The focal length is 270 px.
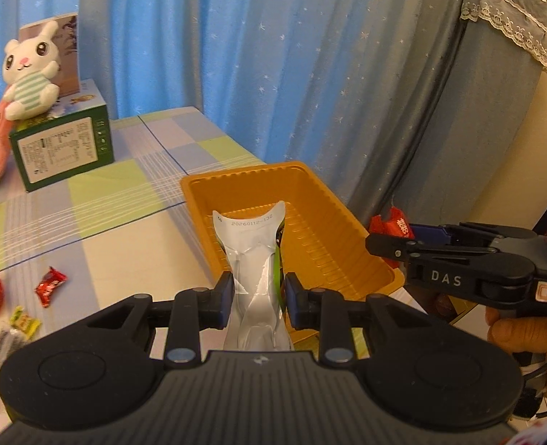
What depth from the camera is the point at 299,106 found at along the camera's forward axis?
948mm

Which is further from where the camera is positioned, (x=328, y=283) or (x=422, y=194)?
(x=422, y=194)

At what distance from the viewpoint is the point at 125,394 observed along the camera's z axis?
0.140 feet

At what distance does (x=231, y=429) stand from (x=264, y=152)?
3.223 feet

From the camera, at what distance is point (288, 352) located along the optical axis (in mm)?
63

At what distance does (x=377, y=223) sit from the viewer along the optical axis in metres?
0.225

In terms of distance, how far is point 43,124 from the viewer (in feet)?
1.033

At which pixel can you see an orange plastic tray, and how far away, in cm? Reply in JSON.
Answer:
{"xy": [325, 201], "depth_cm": 40.9}

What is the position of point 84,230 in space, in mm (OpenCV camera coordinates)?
(-288, 14, 339)

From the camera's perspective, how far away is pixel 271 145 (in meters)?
1.022

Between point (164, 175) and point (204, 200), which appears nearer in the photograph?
point (204, 200)

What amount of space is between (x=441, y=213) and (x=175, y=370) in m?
1.273

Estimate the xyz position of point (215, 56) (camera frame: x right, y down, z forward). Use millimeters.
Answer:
(-171, -501, 693)

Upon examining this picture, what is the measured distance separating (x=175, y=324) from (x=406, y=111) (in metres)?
1.310

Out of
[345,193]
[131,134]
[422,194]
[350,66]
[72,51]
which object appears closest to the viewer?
[72,51]

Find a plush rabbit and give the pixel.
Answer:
(31, 72)

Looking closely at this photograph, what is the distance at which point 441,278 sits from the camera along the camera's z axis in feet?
0.442

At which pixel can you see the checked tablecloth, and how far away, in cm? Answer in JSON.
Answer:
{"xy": [130, 186], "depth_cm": 42.9}

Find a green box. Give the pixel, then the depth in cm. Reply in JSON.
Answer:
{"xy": [64, 148], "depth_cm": 37.0}

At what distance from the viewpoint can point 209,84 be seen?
2.472 ft

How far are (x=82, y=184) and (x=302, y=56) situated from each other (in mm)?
769
